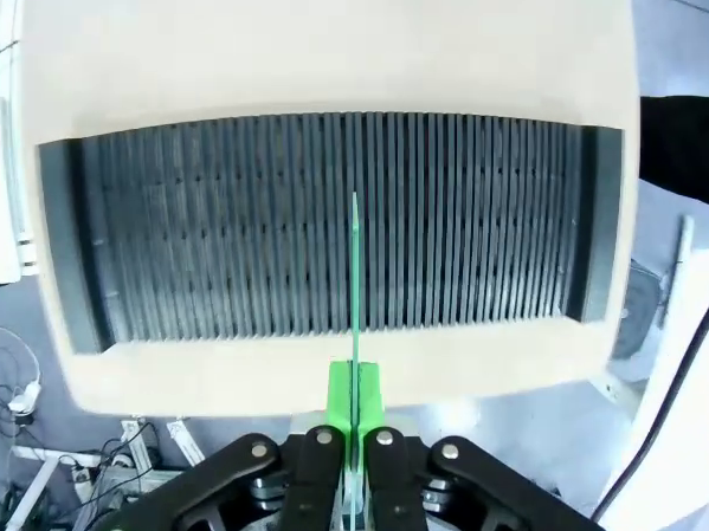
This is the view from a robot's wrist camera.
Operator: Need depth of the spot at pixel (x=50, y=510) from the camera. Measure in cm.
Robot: 142.1
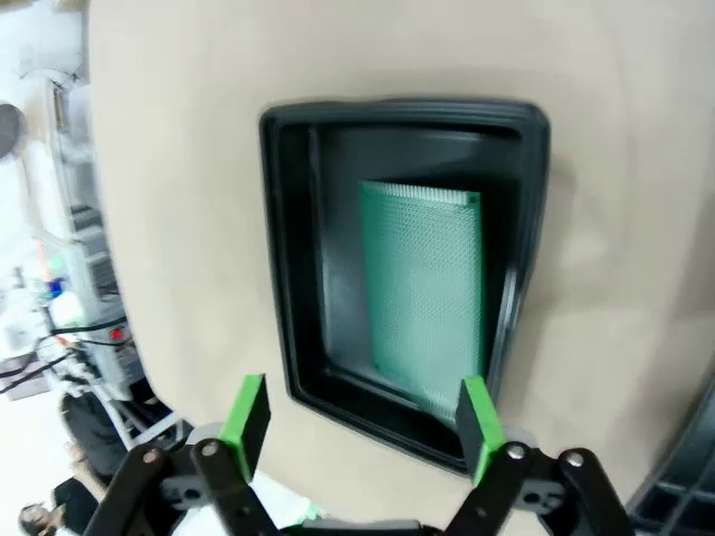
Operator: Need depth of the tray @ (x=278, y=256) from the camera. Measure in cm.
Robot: 22.2
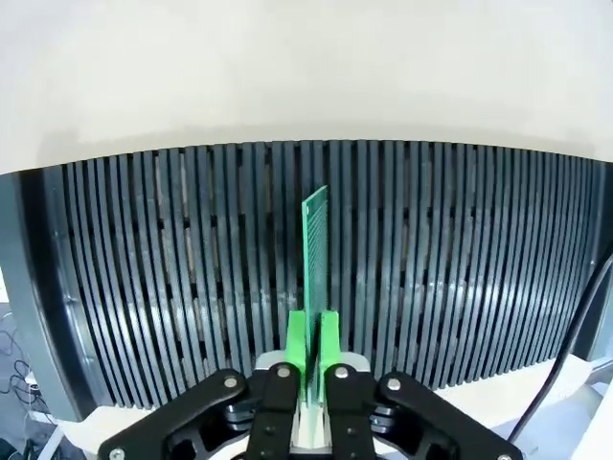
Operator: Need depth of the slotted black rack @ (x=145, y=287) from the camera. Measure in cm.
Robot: 19.3
